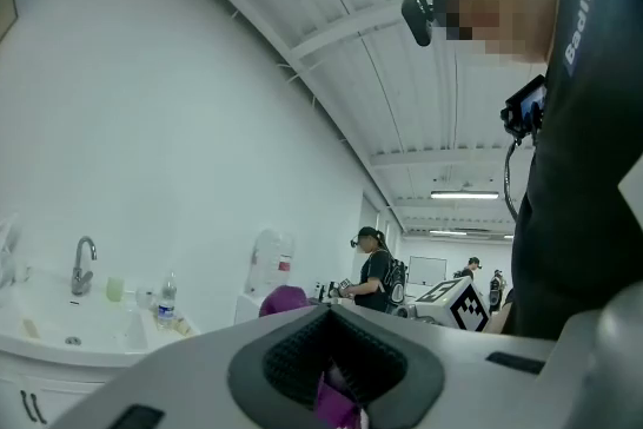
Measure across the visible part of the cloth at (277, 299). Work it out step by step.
Physical span ≈ 3.9 cm
Opposite edges: (261, 304), (305, 293)
Apparent span = √((305 - 261)² + (304 - 293)²) = 45 px
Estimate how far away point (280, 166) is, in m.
1.423
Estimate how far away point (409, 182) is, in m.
3.270
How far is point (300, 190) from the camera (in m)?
1.652
